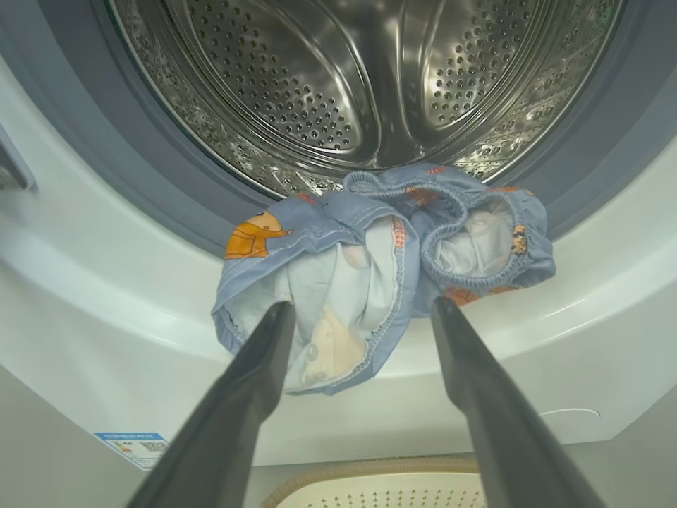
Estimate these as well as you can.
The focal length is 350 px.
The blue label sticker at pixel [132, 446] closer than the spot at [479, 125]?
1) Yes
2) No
1
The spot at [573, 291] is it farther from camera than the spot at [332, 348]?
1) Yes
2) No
1
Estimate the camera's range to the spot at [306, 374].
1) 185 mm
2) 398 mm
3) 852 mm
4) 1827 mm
1
